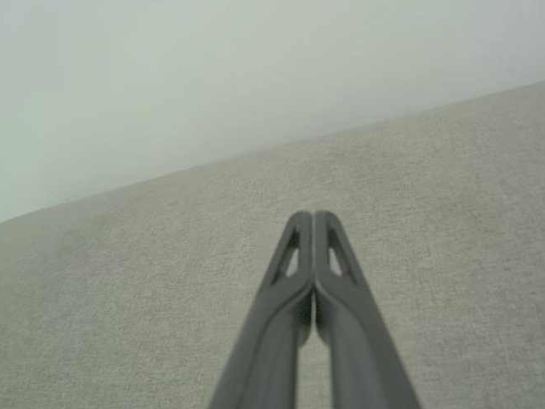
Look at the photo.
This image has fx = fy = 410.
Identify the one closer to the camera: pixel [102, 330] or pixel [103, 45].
pixel [102, 330]
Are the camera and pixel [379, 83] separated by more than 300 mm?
Yes.
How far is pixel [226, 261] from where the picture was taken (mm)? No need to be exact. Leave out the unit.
355
